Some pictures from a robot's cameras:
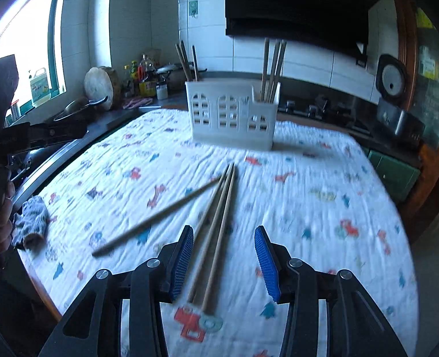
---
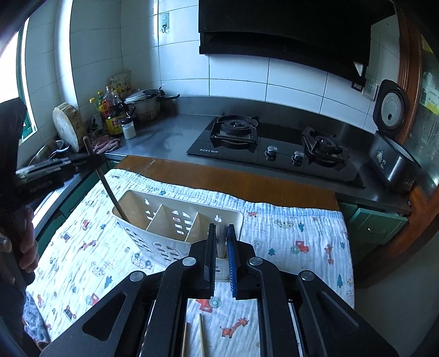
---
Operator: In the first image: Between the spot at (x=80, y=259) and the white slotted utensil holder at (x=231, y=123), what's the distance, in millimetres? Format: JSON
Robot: {"value_mm": 363}
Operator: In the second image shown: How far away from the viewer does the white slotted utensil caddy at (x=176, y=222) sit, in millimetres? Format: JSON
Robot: {"value_mm": 281}
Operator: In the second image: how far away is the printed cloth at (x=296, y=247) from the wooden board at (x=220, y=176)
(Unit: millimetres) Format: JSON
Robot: {"value_mm": 305}
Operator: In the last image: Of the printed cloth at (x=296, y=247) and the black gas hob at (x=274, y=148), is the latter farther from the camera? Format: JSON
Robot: {"value": true}
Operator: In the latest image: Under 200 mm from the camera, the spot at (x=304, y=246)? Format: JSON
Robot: {"value": false}
